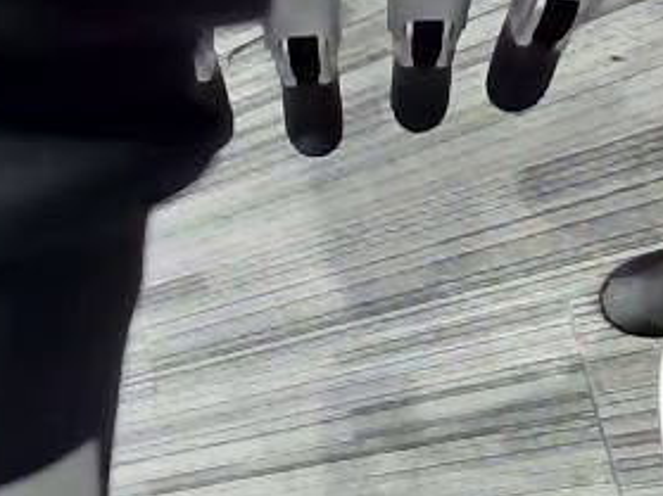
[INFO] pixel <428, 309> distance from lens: 26.5 inches.
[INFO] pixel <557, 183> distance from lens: 25.0 inches.
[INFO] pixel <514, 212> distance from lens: 25.5 inches.
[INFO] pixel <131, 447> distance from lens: 31.4 inches.
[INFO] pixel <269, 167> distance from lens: 29.4 inches.
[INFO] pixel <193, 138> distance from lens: 2.4 inches.
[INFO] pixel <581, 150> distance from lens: 24.8 inches.
